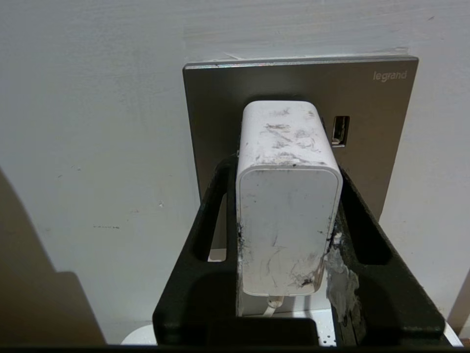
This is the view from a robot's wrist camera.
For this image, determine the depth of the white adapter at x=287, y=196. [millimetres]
I'd estimate 93 millimetres.
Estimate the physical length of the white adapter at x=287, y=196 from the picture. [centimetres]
My estimate is 7 centimetres.
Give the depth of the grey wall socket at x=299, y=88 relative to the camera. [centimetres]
About 12 centimetres from the camera.
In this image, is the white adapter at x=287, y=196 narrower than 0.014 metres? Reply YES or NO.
NO.
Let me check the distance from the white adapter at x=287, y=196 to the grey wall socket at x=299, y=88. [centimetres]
approx 5 centimetres
